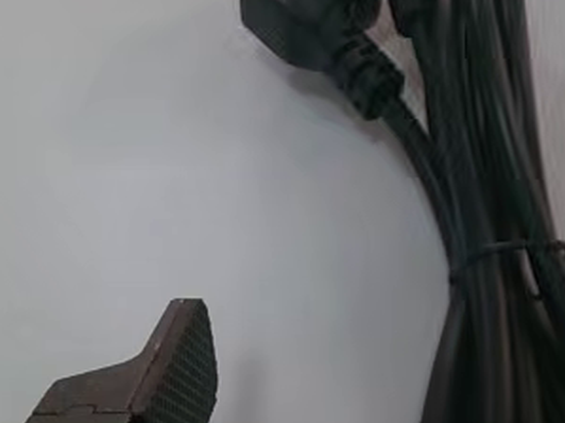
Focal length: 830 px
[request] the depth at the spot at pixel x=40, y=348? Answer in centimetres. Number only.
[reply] 22.6
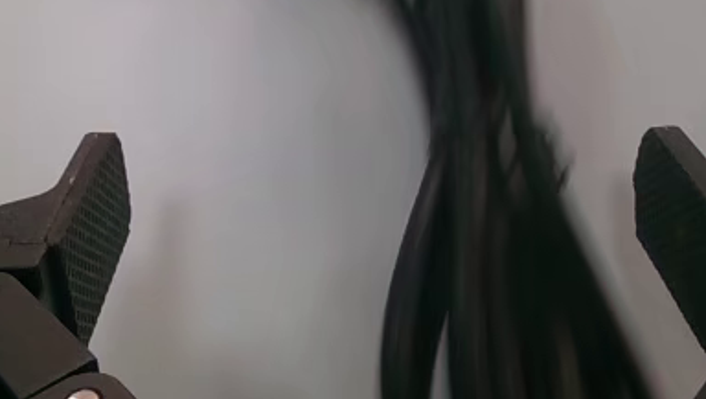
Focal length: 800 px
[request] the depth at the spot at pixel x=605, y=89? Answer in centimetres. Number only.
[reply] 20.6
